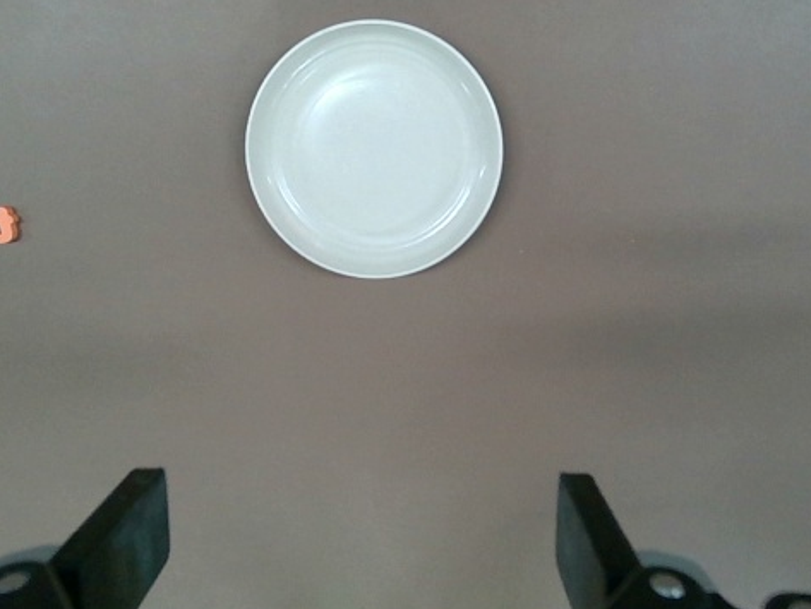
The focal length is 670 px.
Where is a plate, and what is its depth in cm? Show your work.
Position in the image: (376, 139)
Opposite edges: (373, 21), (373, 277)
Size in the image = 277 - 21 = 256 px
True size ≈ 19.9 cm
Depth = focal length × true size / size in the image = 670 × 19.9 / 256 = 52.1 cm
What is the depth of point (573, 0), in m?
0.509
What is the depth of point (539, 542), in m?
0.616
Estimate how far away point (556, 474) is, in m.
0.599
